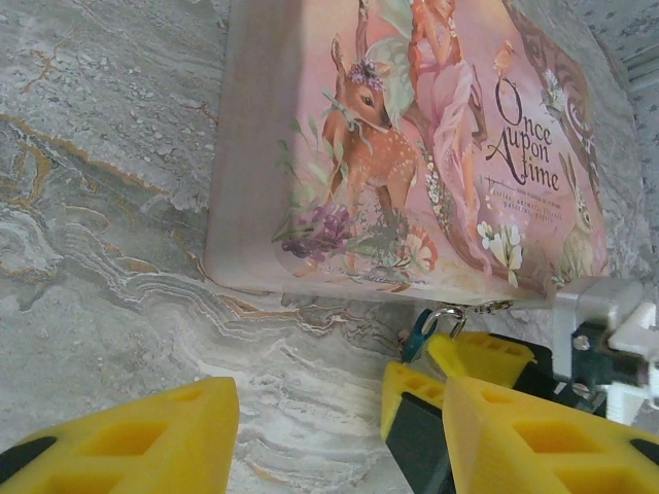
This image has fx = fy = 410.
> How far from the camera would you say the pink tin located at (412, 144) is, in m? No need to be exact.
It's roughly 0.16 m from the lens.
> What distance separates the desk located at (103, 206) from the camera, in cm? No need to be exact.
Around 17 cm.
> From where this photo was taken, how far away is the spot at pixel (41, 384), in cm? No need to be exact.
It's roughly 15 cm from the lens.
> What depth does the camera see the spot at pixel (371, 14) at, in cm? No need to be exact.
Its depth is about 16 cm.
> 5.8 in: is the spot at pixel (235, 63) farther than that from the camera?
yes
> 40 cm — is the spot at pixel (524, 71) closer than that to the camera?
yes
